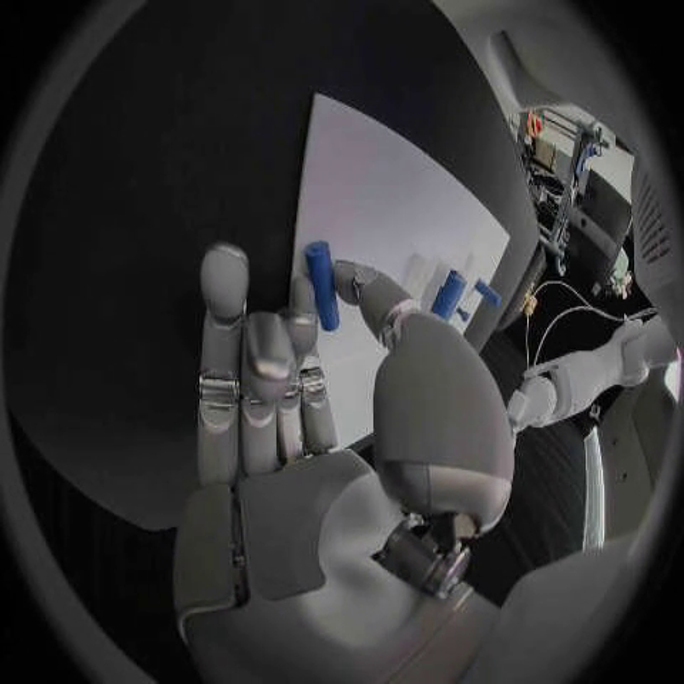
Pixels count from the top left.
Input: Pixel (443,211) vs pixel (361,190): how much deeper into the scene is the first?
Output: Depth difference is 3.9cm.
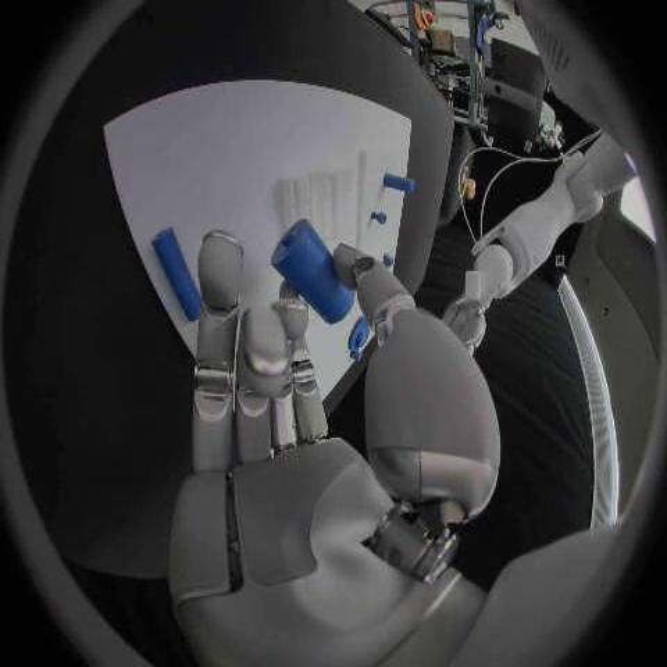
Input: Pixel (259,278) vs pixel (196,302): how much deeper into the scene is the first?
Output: Depth difference is 4.9cm.
